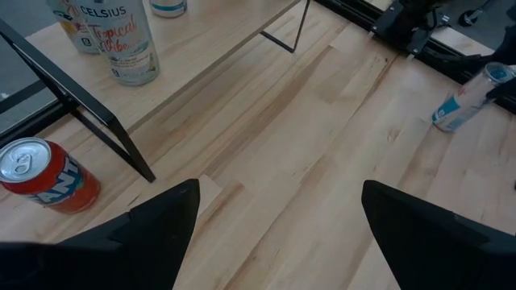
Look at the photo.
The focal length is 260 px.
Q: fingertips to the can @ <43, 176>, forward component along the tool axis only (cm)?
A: Estimated 15.3 cm.
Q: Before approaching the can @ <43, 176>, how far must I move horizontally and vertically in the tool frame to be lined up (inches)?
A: It's 9.6 in to the left and 2.7 in down in the gripper's frame.
